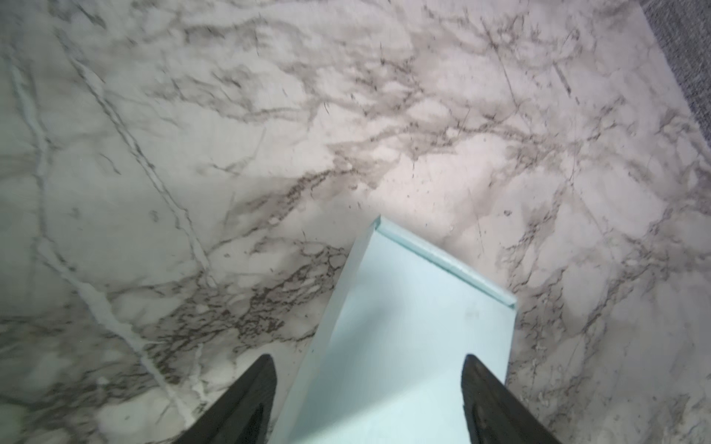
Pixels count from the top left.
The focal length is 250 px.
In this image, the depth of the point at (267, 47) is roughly 18.7 cm.
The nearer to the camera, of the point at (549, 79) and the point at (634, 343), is the point at (634, 343).
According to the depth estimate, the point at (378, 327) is 12.5 cm from the camera.
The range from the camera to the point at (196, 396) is 12.9 cm.
